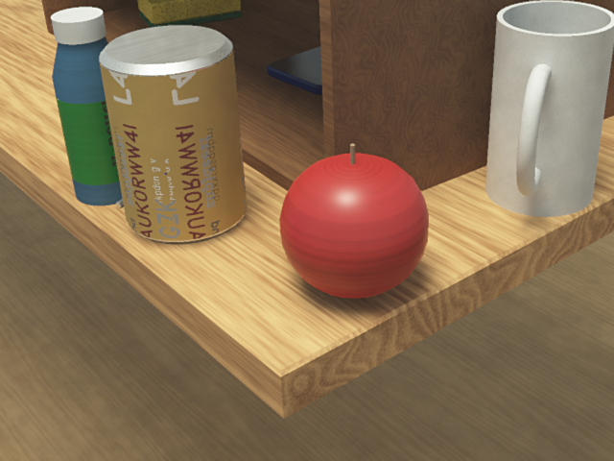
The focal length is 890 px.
How much distance separates the camera from the bottle at x=84, y=105?
About 0.529 metres.
Estimate the camera's range to the can at x=176, y=132.
About 0.479 metres.
Tell me the distance from the viewpoint to the mug at x=564, y=107.
About 0.493 metres.
How much depth separates the spot at pixel x=578, y=48 from the spot at pixel x=455, y=440?
About 0.751 metres.
Please report the distance between the lens and the spot at pixel x=591, y=57.
About 0.481 metres.
Work out how far the mug at x=564, y=107 is from the bottle at x=84, y=105.
About 0.278 metres.
Distance of the spot at pixel x=527, y=6 from the lens?
About 0.525 metres.
